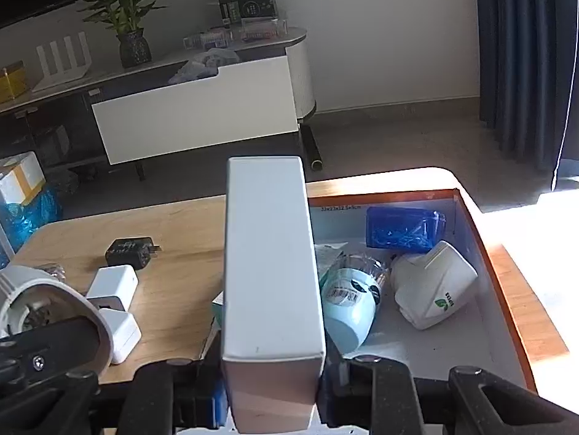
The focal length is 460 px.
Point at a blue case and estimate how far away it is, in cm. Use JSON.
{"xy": [404, 227], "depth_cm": 34.7}
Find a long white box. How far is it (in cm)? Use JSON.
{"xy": [270, 267], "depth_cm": 10.8}
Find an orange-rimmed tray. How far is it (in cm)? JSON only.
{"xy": [448, 338], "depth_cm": 31.5}
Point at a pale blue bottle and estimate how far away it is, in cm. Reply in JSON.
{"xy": [349, 307], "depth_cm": 31.0}
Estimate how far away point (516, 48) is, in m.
1.173
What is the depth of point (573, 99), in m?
1.027
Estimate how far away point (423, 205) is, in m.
0.421
